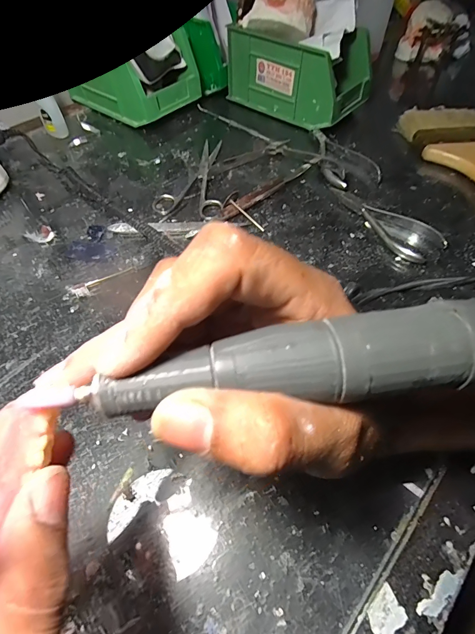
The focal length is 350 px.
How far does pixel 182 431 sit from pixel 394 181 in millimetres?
392

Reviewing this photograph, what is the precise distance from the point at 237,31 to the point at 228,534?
0.532 meters

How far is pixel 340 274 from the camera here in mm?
307

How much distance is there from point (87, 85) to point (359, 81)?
35.8cm

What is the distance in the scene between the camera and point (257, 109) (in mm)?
487

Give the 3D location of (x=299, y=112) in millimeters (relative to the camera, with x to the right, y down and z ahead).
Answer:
(79, -263, 450)

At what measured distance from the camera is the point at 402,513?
0.201 metres

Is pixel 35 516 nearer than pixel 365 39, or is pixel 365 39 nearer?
pixel 35 516

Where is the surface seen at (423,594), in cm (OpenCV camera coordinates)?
(9.6, 14.2, 17.9)

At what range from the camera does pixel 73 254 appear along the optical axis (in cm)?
31.8

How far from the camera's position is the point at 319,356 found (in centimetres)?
10.1

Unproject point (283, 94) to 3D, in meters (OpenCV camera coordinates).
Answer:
(0.059, -0.285, 0.448)

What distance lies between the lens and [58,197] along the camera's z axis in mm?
369

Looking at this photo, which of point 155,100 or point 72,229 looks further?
point 155,100

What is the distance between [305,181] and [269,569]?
358 millimetres

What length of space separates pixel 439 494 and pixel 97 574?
0.642 ft

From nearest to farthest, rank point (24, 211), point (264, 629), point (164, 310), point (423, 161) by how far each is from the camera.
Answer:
point (164, 310) < point (264, 629) < point (24, 211) < point (423, 161)

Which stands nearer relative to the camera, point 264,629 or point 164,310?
point 164,310

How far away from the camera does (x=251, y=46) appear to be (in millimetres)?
434

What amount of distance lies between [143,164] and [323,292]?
359 millimetres

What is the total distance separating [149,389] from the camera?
0.099 metres

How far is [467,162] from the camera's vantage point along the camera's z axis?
1.266ft

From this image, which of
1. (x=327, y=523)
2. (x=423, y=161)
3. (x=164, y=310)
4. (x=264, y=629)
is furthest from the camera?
(x=423, y=161)
